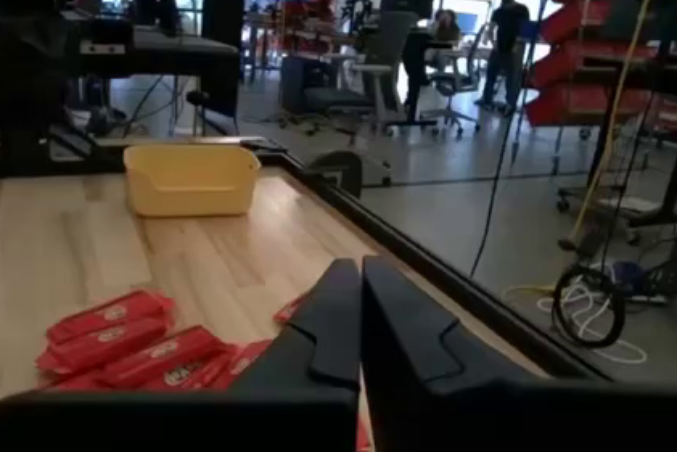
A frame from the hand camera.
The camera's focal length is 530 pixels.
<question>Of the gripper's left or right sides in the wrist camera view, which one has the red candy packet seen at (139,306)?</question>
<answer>left</answer>
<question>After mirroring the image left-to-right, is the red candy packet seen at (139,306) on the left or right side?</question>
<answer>right</answer>
